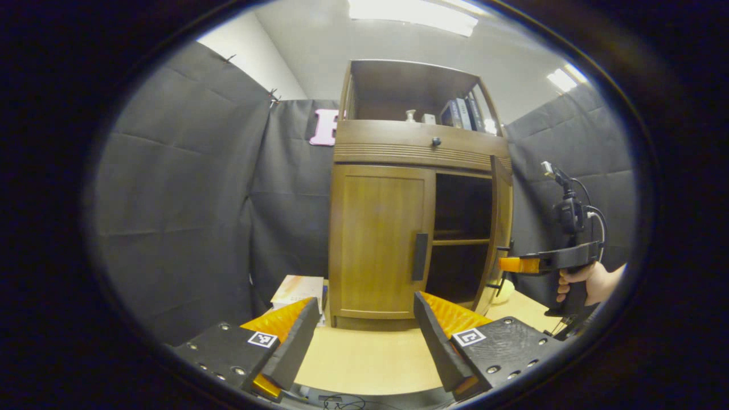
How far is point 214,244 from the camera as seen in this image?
660 millimetres

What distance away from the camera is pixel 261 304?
2.994 ft

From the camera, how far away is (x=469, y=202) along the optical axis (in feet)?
2.628

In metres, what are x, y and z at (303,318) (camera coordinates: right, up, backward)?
(-0.046, -0.094, -0.106)

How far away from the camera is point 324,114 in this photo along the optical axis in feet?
3.588

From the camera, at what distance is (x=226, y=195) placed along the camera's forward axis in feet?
2.517

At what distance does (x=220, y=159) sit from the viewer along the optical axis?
2.328ft

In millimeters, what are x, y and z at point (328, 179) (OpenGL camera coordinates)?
(-226, 192, -1063)

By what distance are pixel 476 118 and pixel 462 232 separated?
579 millimetres

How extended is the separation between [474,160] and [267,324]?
622 mm

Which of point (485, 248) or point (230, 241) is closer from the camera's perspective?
point (485, 248)

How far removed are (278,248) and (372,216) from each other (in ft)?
2.589

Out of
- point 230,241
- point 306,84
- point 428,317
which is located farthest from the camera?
point 306,84

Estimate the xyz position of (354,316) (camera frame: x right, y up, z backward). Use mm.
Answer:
(-39, -424, -517)

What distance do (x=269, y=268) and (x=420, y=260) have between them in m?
0.962

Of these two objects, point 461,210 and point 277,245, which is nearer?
point 461,210

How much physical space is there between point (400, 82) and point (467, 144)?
1.754 ft

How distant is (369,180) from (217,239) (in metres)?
0.833

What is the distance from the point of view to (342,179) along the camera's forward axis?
1.663 ft

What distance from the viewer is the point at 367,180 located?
1.652 feet

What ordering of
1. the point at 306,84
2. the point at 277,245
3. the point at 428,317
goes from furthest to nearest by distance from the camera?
the point at 306,84 → the point at 277,245 → the point at 428,317

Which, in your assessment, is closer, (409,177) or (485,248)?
(409,177)

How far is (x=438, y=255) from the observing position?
2.856 feet
